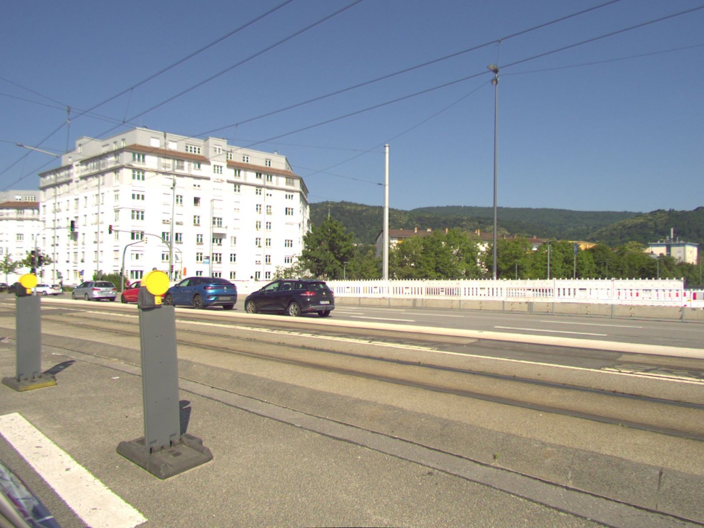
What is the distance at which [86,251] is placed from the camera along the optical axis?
68.9 meters

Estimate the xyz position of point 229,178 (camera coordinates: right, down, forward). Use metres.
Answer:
(-20.02, -13.56, 72.17)

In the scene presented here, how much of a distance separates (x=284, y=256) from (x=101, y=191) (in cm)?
2967

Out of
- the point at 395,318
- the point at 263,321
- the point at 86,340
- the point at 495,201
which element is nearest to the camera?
the point at 86,340

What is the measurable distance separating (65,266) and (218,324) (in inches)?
2925

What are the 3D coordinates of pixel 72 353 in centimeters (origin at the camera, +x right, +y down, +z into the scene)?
(-530, 166, 839)

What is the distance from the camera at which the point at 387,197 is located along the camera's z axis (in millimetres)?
27796

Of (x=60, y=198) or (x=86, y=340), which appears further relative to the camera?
(x=60, y=198)

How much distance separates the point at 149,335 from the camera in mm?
10254

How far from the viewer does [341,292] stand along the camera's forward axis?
26.5 metres

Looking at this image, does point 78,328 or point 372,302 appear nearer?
point 78,328

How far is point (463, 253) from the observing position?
75.3 metres

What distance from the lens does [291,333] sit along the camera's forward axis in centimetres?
1034

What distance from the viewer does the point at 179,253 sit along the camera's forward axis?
220 feet

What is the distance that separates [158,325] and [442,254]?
206ft

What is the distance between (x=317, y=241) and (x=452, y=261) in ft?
93.8

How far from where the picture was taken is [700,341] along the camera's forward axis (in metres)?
10.0

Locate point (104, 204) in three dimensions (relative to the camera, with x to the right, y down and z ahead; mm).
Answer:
(-36989, -8622, 65907)

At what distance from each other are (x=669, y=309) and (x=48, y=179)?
92.6m

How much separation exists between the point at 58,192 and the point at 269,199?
3631cm

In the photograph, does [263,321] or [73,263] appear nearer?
[263,321]

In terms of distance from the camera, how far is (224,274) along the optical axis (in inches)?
2808

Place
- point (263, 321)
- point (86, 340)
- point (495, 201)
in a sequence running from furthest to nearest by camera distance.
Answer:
1. point (495, 201)
2. point (263, 321)
3. point (86, 340)
